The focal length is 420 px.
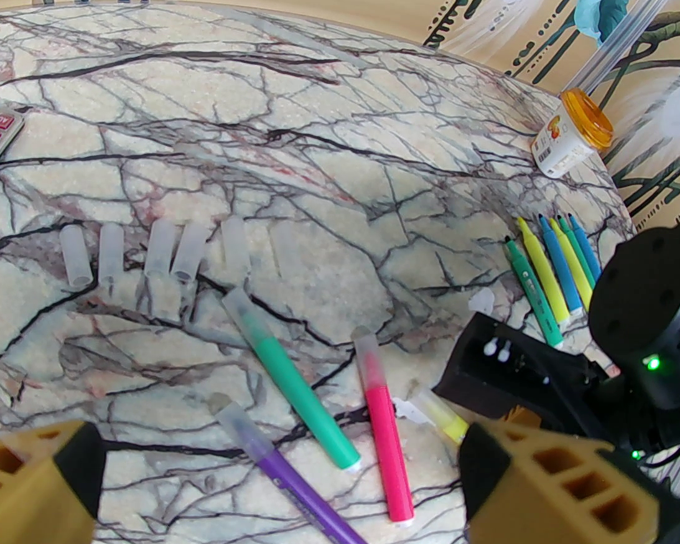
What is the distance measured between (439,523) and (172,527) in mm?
176

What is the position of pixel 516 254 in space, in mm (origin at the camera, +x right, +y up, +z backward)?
(172, 15, -376)

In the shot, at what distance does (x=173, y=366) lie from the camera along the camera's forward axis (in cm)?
22.0

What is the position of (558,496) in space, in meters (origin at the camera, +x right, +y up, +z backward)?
(0.042, -0.041, -0.058)

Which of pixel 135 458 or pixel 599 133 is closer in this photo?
pixel 135 458

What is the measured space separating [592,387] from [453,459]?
0.117 metres

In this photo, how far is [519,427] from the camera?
87 mm

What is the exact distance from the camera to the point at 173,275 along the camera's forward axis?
0.241m

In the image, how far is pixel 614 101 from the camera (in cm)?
65.2

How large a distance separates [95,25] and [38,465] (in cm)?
41.5

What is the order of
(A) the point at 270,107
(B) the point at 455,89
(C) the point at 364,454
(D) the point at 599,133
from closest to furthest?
(C) the point at 364,454
(A) the point at 270,107
(D) the point at 599,133
(B) the point at 455,89

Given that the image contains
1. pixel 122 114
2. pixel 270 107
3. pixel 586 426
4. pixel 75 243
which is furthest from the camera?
pixel 270 107

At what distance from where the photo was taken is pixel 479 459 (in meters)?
0.089

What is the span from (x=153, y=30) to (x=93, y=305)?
0.946ft

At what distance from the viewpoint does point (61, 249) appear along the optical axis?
214mm

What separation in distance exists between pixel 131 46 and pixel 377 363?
0.345 meters

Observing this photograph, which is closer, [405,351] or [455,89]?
[405,351]

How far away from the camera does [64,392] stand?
0.185 meters

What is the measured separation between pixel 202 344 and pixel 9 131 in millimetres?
211

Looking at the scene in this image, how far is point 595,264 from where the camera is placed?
0.436 meters

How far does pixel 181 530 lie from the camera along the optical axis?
181 mm

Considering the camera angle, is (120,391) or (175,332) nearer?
(120,391)

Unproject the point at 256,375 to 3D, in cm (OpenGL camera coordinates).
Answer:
(-4.8, -6.2, -23.9)
